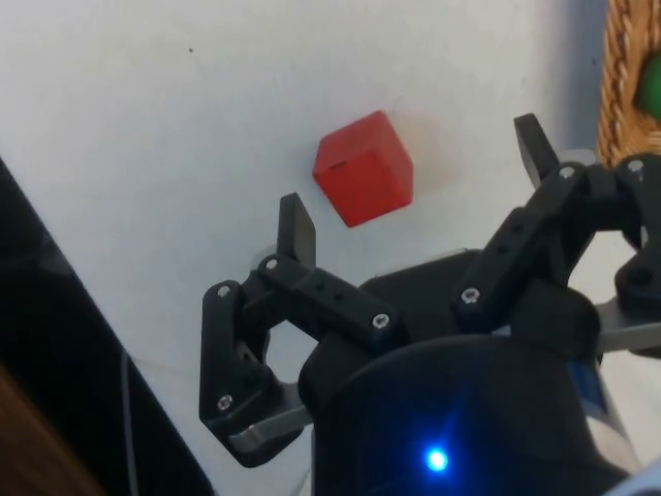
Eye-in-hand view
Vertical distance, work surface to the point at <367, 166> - 51 millimetres
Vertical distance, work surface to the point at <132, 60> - 0 millimetres
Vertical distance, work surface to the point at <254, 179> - 0 millimetres
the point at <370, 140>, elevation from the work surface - 40 millimetres
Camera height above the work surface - 388 millimetres
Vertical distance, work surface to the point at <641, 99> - 30 millimetres
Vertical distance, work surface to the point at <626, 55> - 61 millimetres
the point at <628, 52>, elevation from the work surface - 61 millimetres
